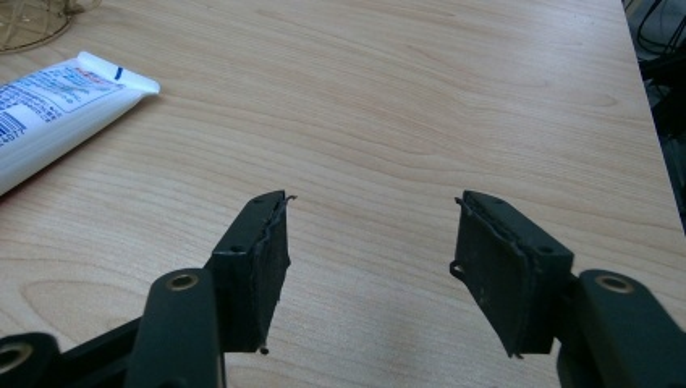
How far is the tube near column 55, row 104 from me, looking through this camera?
About 0.166 m.
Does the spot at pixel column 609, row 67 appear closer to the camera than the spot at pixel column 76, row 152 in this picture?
No.
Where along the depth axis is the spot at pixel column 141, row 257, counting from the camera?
About 0.147 m.
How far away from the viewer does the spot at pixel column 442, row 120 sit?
About 0.206 m.
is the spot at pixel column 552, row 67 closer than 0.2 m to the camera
No.
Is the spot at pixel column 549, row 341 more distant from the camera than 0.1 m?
No.
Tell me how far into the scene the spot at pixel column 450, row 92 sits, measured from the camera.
About 0.221 m.
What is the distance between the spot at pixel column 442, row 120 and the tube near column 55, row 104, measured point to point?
About 0.199 m.
